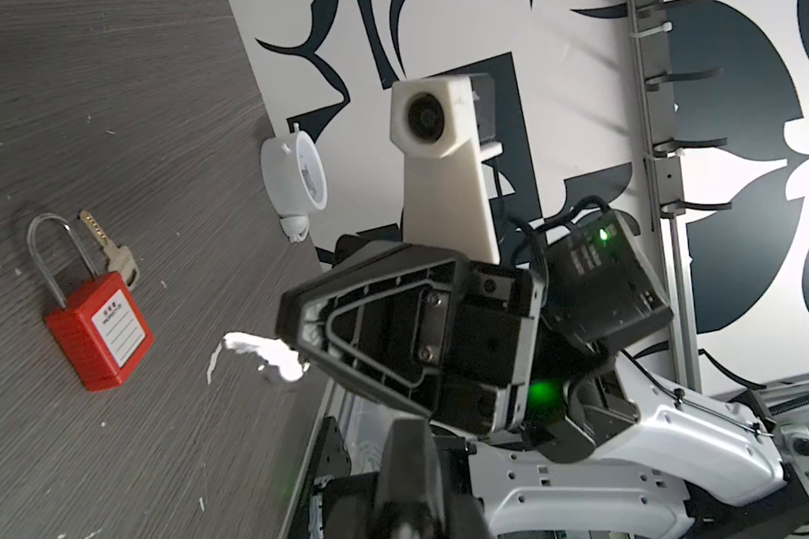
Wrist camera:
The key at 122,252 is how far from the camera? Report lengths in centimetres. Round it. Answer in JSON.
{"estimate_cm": 32}
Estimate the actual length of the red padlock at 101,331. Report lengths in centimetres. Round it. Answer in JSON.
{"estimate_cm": 9}
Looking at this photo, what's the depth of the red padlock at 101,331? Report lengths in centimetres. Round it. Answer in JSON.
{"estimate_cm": 27}
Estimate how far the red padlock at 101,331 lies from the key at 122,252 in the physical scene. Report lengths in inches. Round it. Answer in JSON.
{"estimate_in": 3}
